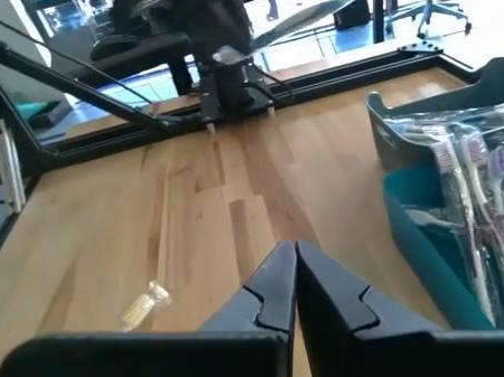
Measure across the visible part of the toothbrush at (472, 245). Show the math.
True span ≈ 15.1 cm
Edges: (442, 141), (494, 318)
Span in the image = √((494 − 442)² + (318 − 141)²) = 184 px
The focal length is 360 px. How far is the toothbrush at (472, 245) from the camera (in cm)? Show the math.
Depth = focal length × true span / span in the image = 360 × 15.1 / 184 = 29.5 cm
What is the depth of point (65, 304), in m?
0.38
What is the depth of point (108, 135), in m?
0.66
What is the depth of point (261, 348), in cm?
3.4
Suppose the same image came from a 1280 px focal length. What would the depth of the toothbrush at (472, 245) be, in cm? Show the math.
Depth = focal length × true span / span in the image = 1280 × 15.1 / 184 = 105.0 cm
